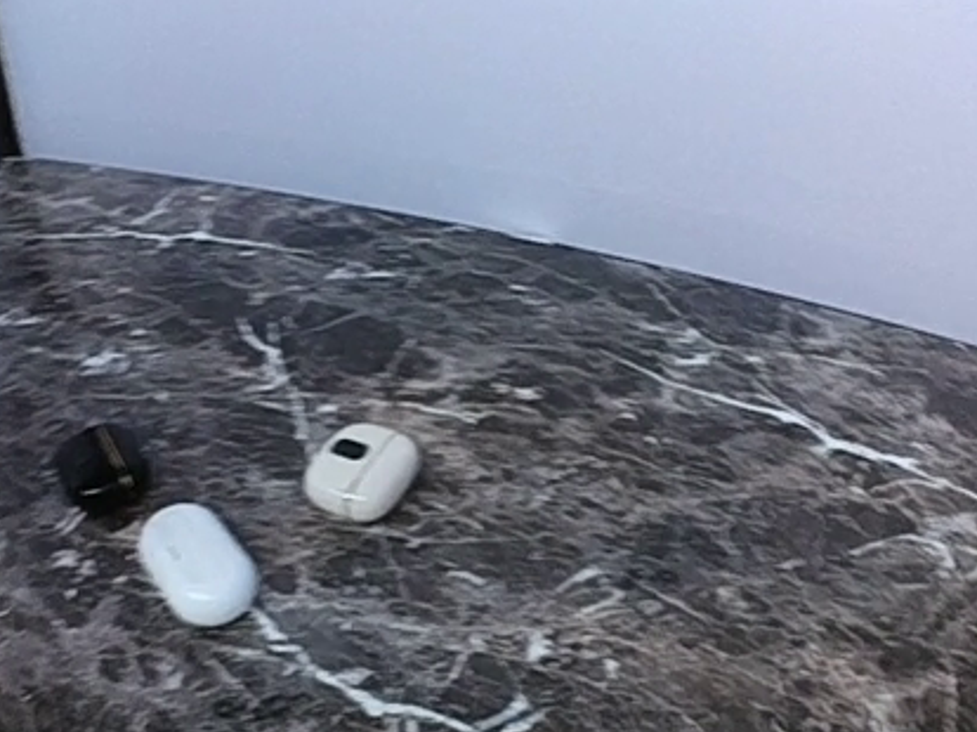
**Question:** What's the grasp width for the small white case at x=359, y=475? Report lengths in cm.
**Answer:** About 4.4 cm.

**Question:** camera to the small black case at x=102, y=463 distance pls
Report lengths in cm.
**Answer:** About 35.6 cm.

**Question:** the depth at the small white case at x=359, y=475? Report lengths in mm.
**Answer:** About 359 mm.

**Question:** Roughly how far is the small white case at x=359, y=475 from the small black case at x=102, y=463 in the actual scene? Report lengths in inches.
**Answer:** About 5.1 in.

